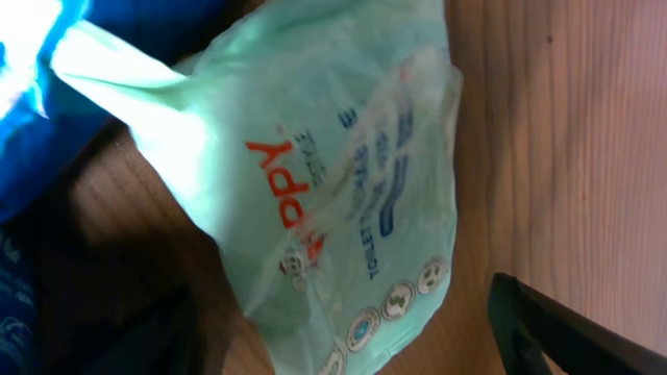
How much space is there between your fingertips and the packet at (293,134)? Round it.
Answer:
~6cm.
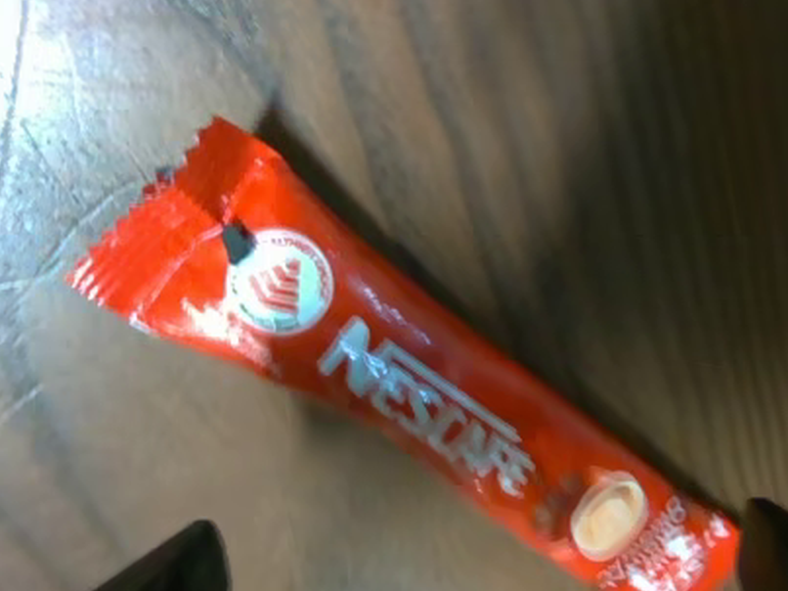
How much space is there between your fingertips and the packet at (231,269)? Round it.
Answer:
~6cm.
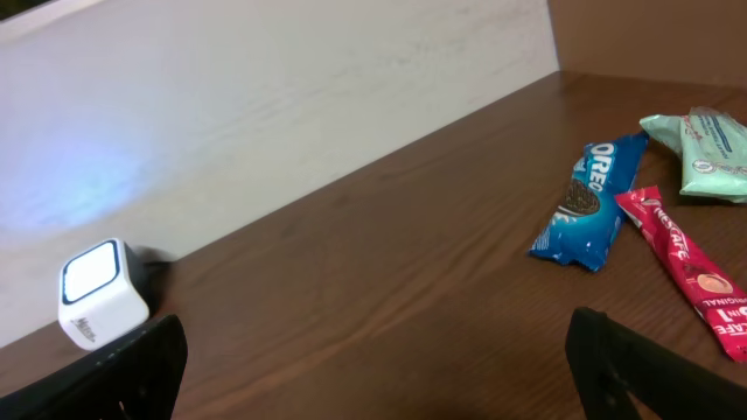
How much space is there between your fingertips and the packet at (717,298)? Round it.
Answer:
~27cm.
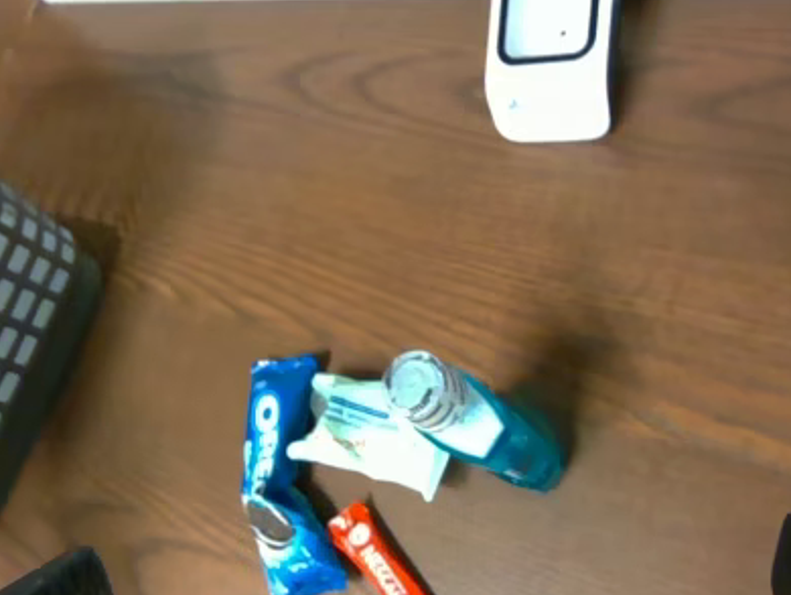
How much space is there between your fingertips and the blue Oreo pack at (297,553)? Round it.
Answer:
~38cm.
